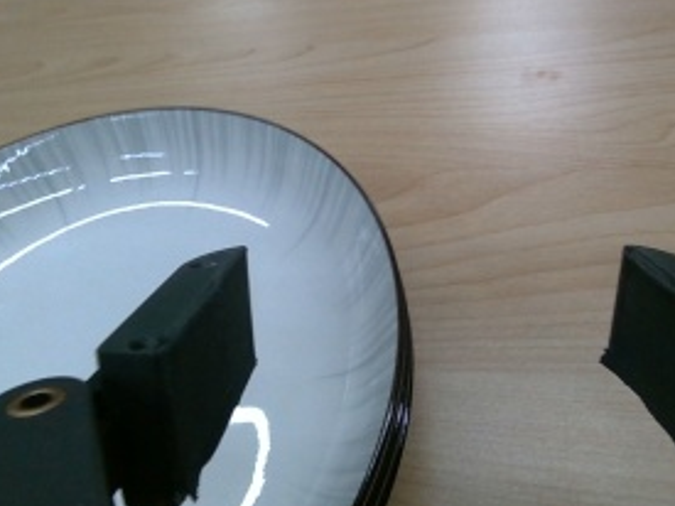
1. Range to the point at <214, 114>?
18.6 cm, roughly.
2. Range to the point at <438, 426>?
15.6 cm, roughly.
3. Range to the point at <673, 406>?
7.6 cm, roughly.
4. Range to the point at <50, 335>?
19.4 cm, roughly.
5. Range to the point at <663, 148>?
19.8 cm, roughly.
